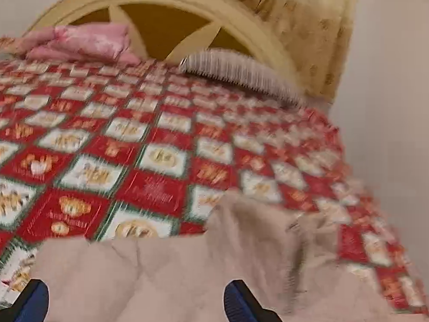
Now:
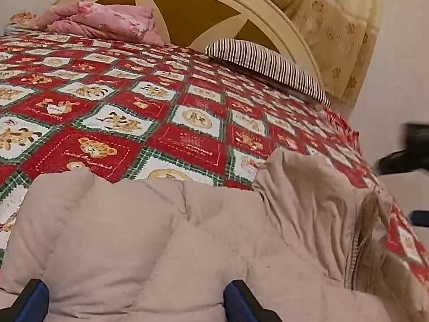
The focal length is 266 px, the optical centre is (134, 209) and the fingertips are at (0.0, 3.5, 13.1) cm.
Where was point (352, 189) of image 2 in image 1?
[286, 227]
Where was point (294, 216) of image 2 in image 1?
[237, 254]
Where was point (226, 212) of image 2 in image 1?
[173, 262]
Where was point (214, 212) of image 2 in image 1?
[162, 264]
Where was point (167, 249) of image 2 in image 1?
[126, 302]
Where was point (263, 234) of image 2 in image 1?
[206, 274]
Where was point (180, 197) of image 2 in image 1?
[135, 255]
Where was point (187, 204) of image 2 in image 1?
[140, 261]
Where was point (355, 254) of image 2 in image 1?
[290, 283]
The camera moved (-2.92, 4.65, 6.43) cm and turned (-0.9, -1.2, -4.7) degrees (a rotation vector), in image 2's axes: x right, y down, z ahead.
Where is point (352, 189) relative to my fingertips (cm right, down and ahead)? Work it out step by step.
Match in image 1: (286, 227)
Lens distortion: too large to triangulate
Estimated depth ≈ 17.0 cm
Right of the camera ≈ 18.6 cm
Down from the camera ≈ -1.7 cm
Offset = (right, down, depth) − fingertips = (18.6, -1.7, 17.0) − (0.0, 3.5, 13.1) = (18.6, -5.2, 3.9) cm
If I closed now, would that point be between the fingertips? no
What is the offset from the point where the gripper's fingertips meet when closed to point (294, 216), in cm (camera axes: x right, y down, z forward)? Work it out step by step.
Match in image 1: (237, 254)
Lens distortion: too large to triangulate
Estimated depth ≈ 20.1 cm
Right of the camera ≈ 13.9 cm
Down from the camera ≈ 0.6 cm
Offset = (right, down, depth) − fingertips = (13.9, 0.6, 20.1) − (0.0, 3.5, 13.1) = (13.9, -2.9, 7.0) cm
If I closed now, would that point be between the fingertips? no
